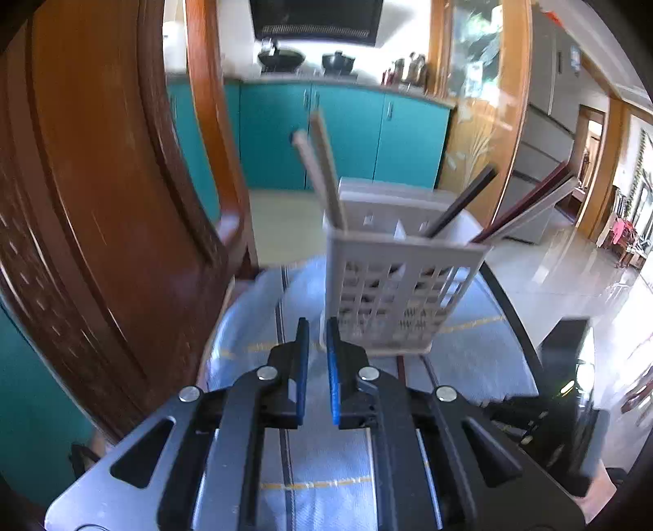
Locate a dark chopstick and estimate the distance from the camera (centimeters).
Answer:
[462,202], 14.6 centimeters

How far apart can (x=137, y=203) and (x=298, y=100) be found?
1444 millimetres

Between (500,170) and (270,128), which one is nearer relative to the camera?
(500,170)

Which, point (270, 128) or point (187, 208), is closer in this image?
point (187, 208)

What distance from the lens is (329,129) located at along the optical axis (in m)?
1.350

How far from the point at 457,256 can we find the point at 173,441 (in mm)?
211

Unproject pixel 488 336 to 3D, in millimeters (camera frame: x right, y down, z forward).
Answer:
(247, 104, 286)

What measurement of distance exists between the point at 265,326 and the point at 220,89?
0.947 feet

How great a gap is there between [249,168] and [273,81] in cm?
59.3

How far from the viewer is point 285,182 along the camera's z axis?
1.585 metres

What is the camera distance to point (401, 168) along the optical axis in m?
1.463

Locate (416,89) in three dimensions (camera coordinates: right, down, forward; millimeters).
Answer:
(750, -1299, 1438)

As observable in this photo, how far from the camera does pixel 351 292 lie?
0.214 meters

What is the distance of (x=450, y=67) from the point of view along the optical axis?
114.1 centimetres

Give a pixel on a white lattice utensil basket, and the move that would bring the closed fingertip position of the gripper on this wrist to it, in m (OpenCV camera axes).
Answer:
[392, 286], offset (0.066, -0.015, 0.077)

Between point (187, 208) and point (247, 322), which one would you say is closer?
point (187, 208)

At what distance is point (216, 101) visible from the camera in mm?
224

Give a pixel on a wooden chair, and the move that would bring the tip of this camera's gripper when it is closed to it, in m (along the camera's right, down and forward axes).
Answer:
[123,204], offset (-0.118, -0.071, -0.013)

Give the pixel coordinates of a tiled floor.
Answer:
(571, 266)

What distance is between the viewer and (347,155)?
1445mm

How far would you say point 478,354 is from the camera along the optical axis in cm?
26.5
